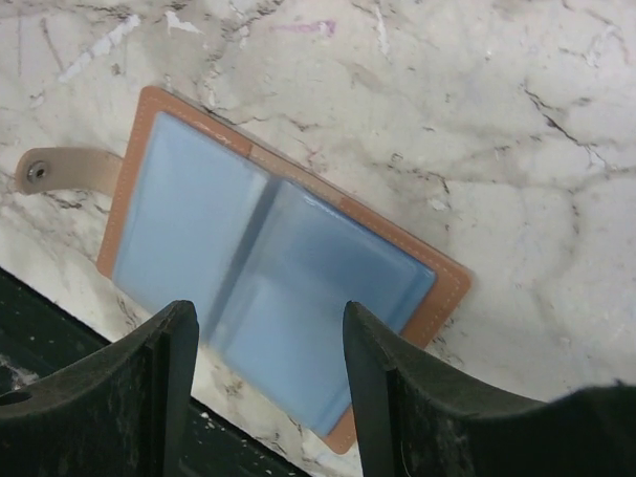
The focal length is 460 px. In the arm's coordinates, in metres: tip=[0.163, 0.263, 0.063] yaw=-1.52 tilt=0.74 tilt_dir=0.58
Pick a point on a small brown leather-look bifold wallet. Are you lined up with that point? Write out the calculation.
Small brown leather-look bifold wallet: pixel (237, 235)
Where the gripper would land if it went straight down: (317, 275)
Offset right in the image ≈ -0.036 m
Offset up in the image ≈ 0.015 m
Image right, in the arm's axes = (cos(yaw), sin(yaw)) = (cos(-1.52), sin(-1.52)) = (0.051, -0.999)
Image up, in the arm's axes = (-sin(yaw), cos(yaw)) = (0.999, 0.051)
Move = offset right × image right + offset up × image up = -0.036 × (0.051, -0.999) + 0.015 × (0.999, 0.051) = (0.013, 0.037) m
Goal = tip + move = (0.163, 0.263) + (0.013, 0.037) = (0.176, 0.300) m
Length of the move = √(0.013² + 0.037²) = 0.039 m
Lined up (within 0.02 m)? 0.039 ≥ 0.02, so no
